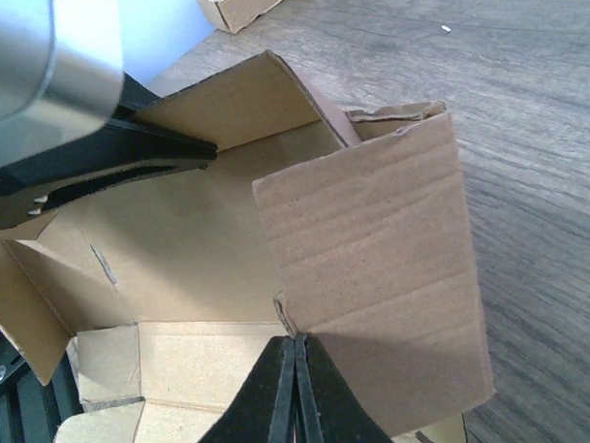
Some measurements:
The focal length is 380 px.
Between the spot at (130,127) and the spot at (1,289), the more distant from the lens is the spot at (1,289).
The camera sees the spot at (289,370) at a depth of 0.076 m.
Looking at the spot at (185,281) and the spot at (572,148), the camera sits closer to the spot at (185,281).
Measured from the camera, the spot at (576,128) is 0.258 m away.
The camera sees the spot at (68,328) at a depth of 0.274 m.
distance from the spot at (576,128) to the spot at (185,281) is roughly 0.276 m
